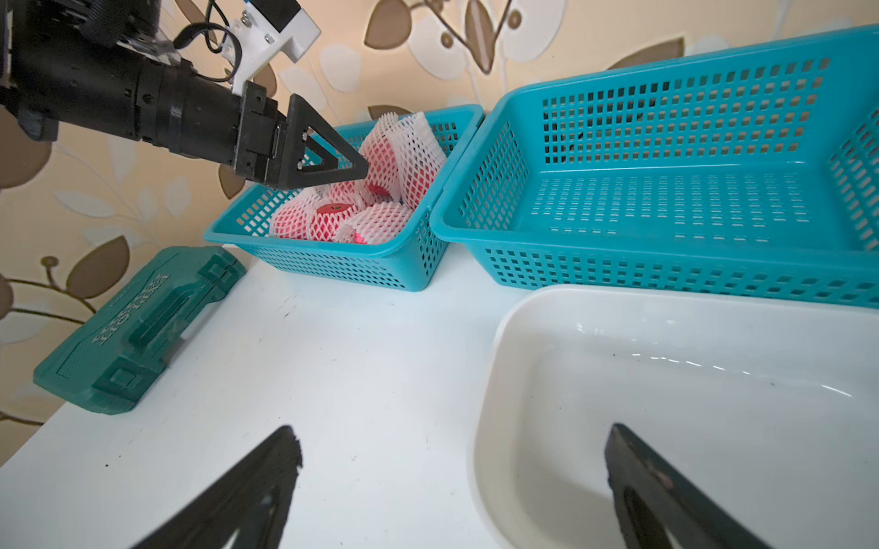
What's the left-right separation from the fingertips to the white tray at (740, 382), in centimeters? right: 20.4 centimetres
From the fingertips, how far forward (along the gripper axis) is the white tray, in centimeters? 9.8 centimetres
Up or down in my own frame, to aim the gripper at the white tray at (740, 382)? down
